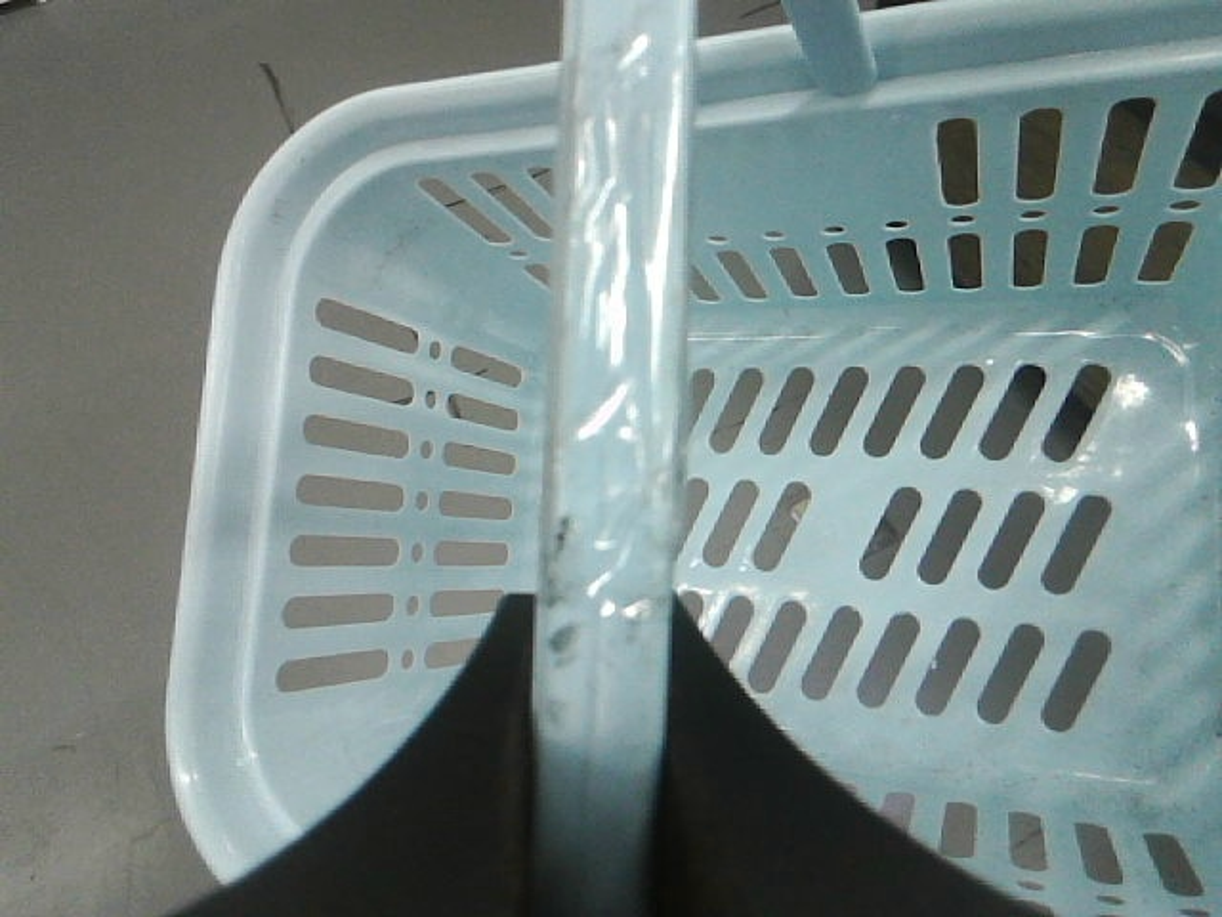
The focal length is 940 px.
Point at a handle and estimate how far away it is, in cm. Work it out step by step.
Pixel: (615, 346)
Endpoints: (547, 455), (679, 461)
Apparent size = √((679 − 547)² + (461 − 455)²) = 132 px
Physical size ≈ 1.3 cm
Depth = focal length × physical size / apparent size = 940 × 1.3 / 132 = 9.3 cm
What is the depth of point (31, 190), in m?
1.955
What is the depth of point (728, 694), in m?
0.090
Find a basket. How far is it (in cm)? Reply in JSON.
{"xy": [361, 480], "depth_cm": 29.6}
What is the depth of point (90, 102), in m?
2.111
